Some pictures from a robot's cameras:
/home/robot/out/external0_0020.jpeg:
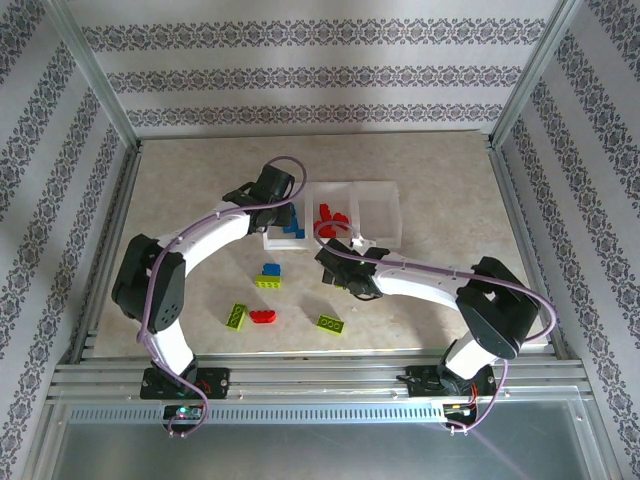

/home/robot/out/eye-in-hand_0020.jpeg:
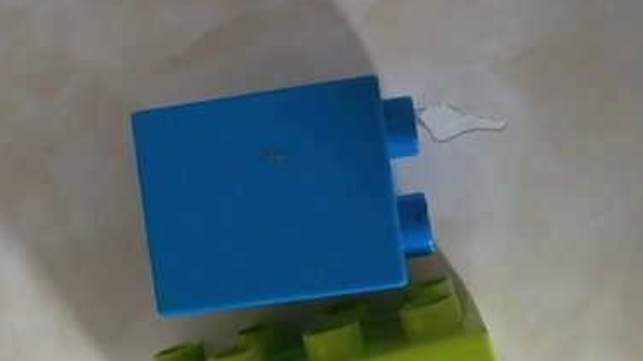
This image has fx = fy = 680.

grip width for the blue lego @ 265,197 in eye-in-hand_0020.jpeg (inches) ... 1.5
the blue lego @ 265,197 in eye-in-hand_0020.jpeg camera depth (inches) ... 4.0
